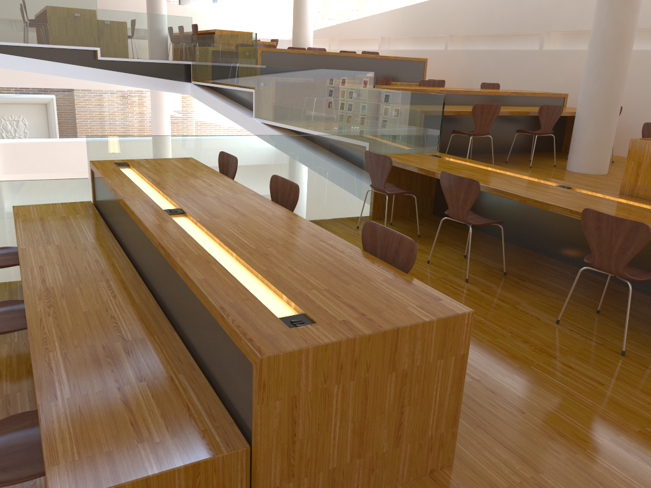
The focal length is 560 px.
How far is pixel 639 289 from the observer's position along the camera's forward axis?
3.81 meters

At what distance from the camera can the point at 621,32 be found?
224 inches

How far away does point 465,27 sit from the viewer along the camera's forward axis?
1000 cm

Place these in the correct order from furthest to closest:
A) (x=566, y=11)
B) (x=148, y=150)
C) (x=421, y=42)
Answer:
1. (x=421, y=42)
2. (x=566, y=11)
3. (x=148, y=150)

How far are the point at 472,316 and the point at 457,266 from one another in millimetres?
2316

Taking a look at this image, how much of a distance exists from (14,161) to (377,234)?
528 inches

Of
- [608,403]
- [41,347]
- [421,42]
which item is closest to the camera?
[41,347]

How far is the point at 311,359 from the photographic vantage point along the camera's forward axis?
1571 millimetres

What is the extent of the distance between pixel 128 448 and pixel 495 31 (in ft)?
31.1

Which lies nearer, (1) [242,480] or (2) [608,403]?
(1) [242,480]

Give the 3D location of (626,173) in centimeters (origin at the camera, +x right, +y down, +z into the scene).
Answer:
(206, -48, 386)

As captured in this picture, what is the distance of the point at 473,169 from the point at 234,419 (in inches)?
134

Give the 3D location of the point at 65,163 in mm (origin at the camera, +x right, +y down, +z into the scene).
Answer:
(-6418, -1988, 13934)

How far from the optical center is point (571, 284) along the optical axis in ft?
12.7

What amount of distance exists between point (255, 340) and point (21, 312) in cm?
191

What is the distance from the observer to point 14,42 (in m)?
8.96

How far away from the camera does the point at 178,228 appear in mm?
2575

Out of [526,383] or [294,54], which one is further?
[294,54]

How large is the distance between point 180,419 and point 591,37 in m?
5.92

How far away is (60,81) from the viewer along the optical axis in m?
13.4

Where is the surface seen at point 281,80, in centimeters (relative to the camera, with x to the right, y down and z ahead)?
(-61, -226, 780)

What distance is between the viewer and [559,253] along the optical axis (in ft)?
14.2
